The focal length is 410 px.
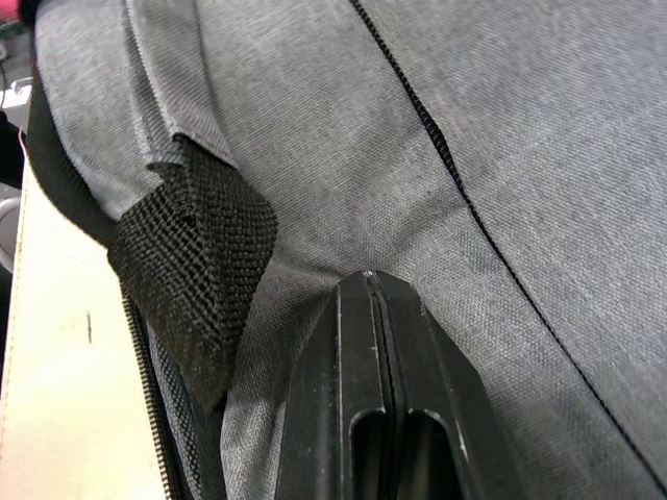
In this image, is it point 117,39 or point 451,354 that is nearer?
point 451,354

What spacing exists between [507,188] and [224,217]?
0.060 m

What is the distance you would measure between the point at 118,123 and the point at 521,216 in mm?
94

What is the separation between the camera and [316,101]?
0.097 meters

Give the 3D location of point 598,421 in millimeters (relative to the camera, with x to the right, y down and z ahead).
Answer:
(51, 34, 78)

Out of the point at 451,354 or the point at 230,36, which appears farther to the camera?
the point at 230,36

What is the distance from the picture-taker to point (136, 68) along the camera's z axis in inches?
3.58

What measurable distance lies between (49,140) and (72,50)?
0.077 ft

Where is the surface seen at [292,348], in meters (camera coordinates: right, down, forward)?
(-0.009, 0.022, 0.090)

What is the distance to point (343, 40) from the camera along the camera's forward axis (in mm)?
99

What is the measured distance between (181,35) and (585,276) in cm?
10.4

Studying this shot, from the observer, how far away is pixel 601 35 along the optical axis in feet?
0.292

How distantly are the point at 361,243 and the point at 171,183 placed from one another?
4.6 cm

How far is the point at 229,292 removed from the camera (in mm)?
69

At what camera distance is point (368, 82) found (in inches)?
3.83

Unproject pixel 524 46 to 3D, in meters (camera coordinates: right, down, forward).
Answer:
(0.044, -0.047, 0.094)

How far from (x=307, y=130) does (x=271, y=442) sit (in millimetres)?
69

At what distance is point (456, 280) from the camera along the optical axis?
0.306 feet

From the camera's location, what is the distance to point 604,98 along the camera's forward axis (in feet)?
0.292

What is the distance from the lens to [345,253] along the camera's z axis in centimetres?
9.8
